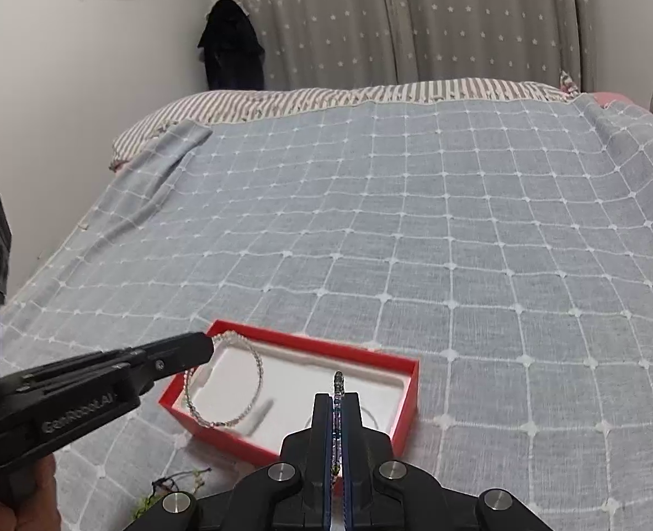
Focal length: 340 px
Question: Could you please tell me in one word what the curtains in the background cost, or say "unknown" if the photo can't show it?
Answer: Unknown

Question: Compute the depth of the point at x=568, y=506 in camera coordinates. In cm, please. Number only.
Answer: 14.7

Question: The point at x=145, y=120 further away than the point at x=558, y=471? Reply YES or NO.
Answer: YES

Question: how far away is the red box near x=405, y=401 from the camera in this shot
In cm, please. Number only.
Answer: 20.5

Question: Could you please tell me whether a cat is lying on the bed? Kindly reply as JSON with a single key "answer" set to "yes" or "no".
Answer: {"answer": "no"}

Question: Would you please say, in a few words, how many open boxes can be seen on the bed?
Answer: Just one box.

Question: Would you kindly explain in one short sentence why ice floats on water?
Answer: Ice floats because it is less dense than liquid water.

